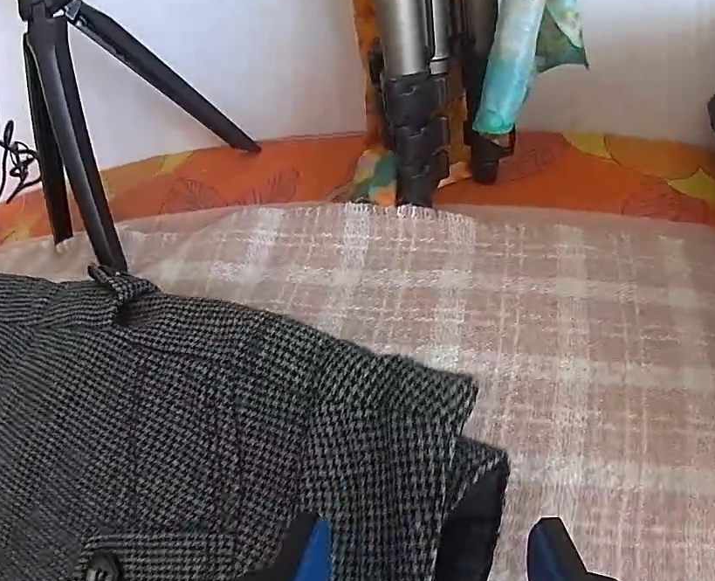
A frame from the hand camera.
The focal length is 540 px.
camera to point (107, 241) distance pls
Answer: 287 mm, roughly.
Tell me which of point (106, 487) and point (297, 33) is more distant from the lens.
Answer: My answer is point (297, 33).
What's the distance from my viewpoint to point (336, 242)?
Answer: 250 mm, roughly.
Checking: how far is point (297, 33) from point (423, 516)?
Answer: roughly 271 mm
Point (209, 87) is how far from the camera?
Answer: 337 mm.
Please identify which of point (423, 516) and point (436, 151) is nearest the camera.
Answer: It's point (423, 516).
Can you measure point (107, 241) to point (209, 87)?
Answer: The distance is about 125 mm.
